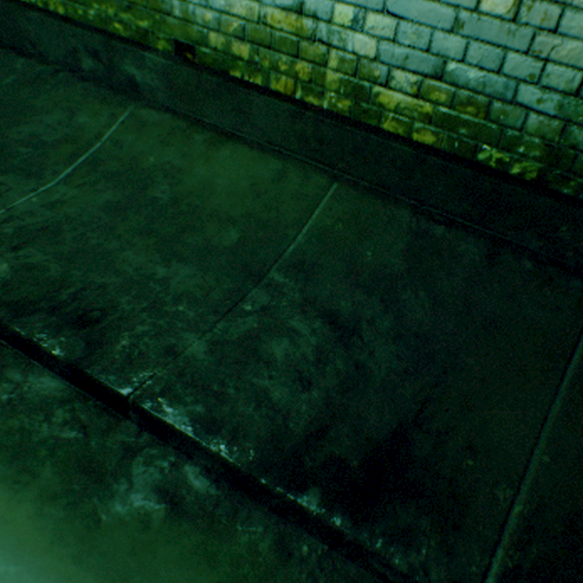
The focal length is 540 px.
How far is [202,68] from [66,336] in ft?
5.18

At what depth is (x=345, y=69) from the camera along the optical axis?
245 centimetres

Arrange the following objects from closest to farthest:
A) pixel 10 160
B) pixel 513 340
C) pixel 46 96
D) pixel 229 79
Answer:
1. pixel 513 340
2. pixel 229 79
3. pixel 10 160
4. pixel 46 96

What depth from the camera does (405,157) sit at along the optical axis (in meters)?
2.35

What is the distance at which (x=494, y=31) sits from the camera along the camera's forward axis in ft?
6.58

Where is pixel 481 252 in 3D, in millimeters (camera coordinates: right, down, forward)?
(809, -164, 2186)

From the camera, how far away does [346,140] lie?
2492mm

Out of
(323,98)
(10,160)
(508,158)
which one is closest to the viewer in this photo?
(508,158)

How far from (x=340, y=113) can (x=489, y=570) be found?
2016 millimetres

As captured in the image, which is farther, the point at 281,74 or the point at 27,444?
the point at 281,74

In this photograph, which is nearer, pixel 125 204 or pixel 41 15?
pixel 125 204

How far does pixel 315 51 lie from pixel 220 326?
1.34 metres

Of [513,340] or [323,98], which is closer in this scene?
[513,340]

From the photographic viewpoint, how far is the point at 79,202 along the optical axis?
8.94 ft

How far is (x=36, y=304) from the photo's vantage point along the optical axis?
2.21 meters

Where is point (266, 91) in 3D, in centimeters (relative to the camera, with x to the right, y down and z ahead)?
(-10, -98, 271)

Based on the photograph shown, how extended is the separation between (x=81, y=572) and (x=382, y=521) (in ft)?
2.76

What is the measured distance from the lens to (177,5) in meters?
2.84

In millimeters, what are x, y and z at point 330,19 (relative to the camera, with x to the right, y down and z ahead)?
(185, -1185, 2385)

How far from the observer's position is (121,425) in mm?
1940

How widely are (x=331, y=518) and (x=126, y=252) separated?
1478 millimetres

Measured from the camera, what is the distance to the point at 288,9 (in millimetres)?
2485

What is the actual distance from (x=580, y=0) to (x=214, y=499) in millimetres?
2092
